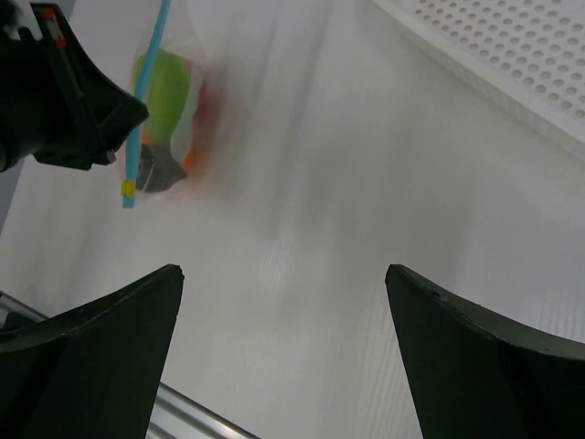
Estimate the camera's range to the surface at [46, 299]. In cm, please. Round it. around 56 cm
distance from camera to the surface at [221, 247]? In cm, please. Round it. around 41 cm
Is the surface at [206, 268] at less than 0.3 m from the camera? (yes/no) no
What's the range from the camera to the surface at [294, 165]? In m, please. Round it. around 0.39 m
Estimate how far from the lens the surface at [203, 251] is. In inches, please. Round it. around 17 in
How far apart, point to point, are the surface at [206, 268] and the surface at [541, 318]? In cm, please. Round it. around 33 cm
